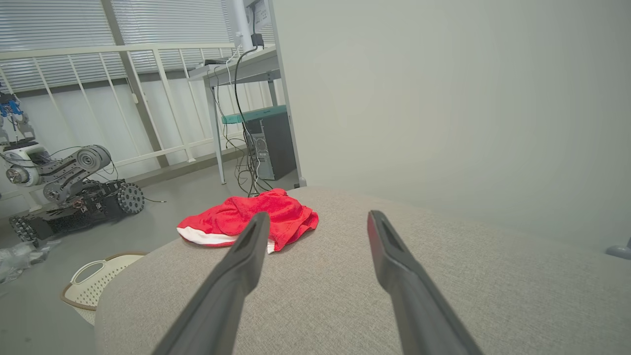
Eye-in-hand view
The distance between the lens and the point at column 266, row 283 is 0.30 m.
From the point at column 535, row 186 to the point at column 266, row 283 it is 0.60 m.
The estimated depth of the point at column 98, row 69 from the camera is 1.85 m.
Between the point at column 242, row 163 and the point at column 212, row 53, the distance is 1.12 m.
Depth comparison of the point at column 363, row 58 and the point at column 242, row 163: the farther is the point at column 242, row 163.
